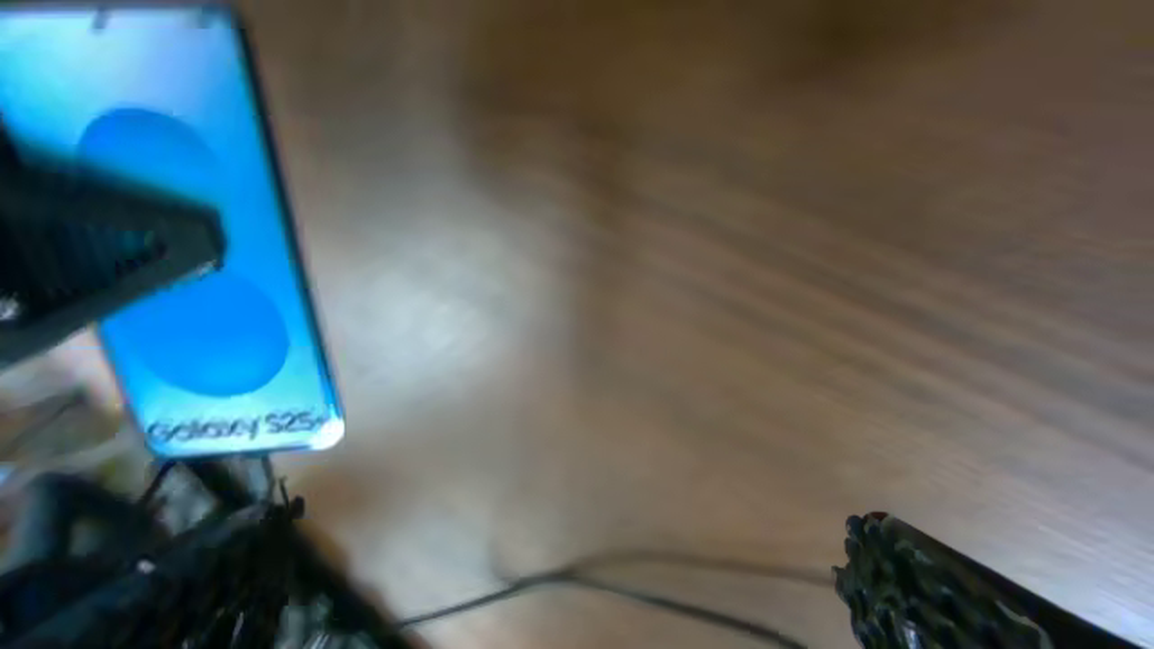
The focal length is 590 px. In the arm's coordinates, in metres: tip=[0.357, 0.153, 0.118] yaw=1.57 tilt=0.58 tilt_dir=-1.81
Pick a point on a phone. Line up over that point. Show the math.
Phone: pixel (130, 91)
Where the gripper would land: (777, 334)
Error right in the image ≈ -0.169 m
Error up in the image ≈ 0.077 m
Image right, in the arm's axes = (cos(yaw), sin(yaw)) = (cos(1.57), sin(1.57)) = (0.001, 1.000)
Image up, in the arm's axes = (-sin(yaw), cos(yaw)) = (-1.000, 0.001)
Move = error right × image right + error up × image up = -0.169 × (0.001, 1.000) + 0.077 × (-1.000, 0.001) = (-0.077, -0.169) m
Target = tip + move = (0.357, 0.153) + (-0.077, -0.169) = (0.280, -0.016) m
Length of the move = √((-0.077)² + (-0.169)²) = 0.186 m
Lined up before the move (within 0.02 m)? 0.186 ≥ 0.02, so no
